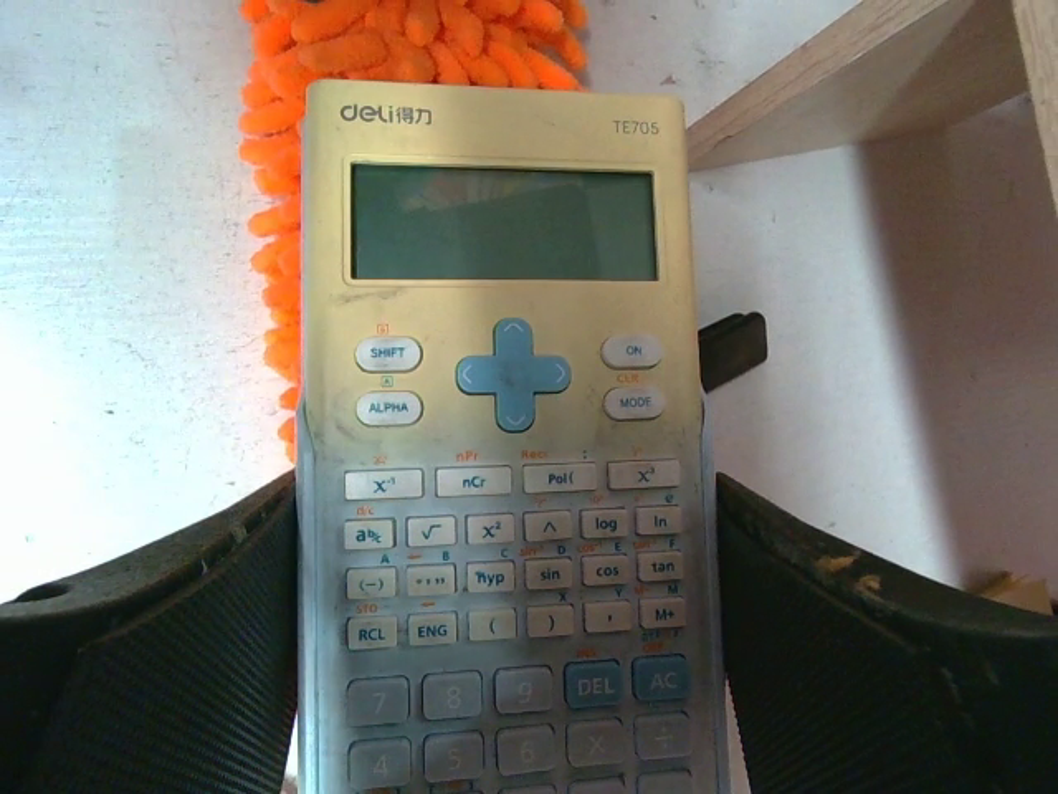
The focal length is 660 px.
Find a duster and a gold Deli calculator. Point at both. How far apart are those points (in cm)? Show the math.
Duster: at (414, 25), depth ~ 15.7 cm
Gold Deli calculator: at (505, 447), depth ~ 12.0 cm
Difference across the image ~ 10.2 cm
Depth difference = 15.7 - 12.0 = 3.7 cm
Total distance = sqrt(difference across the image**2 + depth difference**2) = sqrt(10.2**2 + 3.7**2) = 10.9 cm
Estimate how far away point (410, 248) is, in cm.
12.3
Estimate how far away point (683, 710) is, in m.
0.094
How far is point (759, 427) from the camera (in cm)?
23.9
